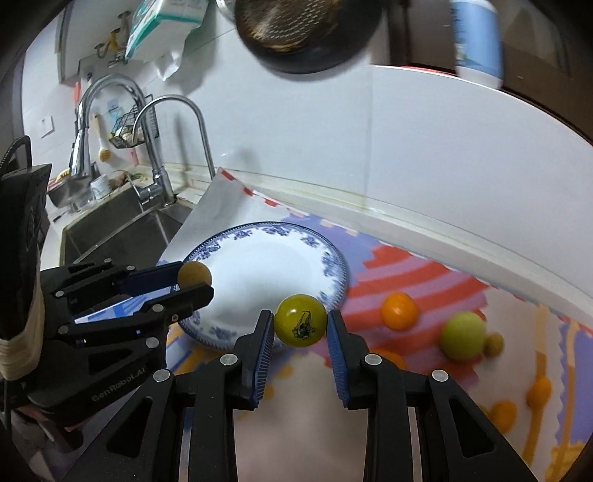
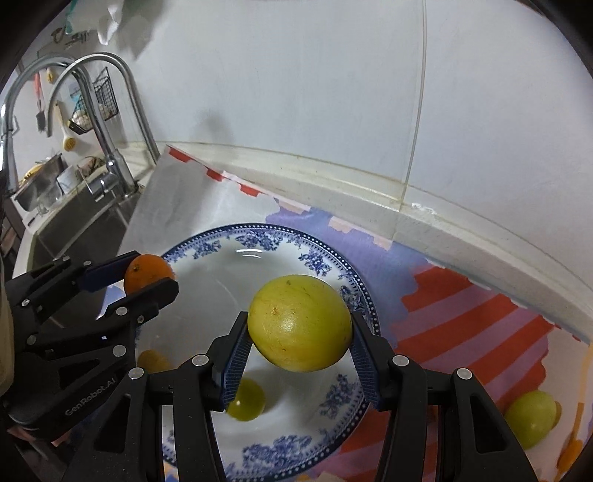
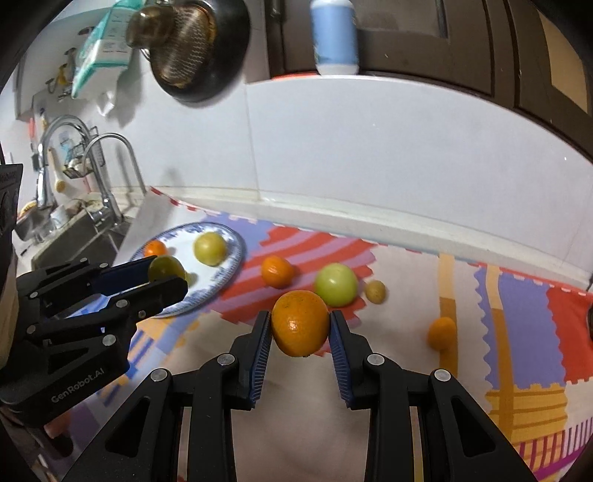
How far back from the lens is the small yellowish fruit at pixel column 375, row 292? 249mm.
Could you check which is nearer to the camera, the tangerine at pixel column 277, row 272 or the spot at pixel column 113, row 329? The spot at pixel column 113, row 329.
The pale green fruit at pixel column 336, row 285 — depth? 244mm.
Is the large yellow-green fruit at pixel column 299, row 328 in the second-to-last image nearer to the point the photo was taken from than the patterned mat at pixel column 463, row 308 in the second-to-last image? Yes.
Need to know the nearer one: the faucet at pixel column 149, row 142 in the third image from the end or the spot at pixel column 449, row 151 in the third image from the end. The spot at pixel column 449, row 151 in the third image from the end.
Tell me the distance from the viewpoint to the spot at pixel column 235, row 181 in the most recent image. 391mm.
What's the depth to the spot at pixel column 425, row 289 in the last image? 267mm.
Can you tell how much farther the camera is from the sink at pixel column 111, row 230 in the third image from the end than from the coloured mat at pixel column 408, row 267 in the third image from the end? 207mm.
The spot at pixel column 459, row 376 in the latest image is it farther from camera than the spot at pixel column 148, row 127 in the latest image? No.
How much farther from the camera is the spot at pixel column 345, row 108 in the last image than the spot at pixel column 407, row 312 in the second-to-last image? 83mm.
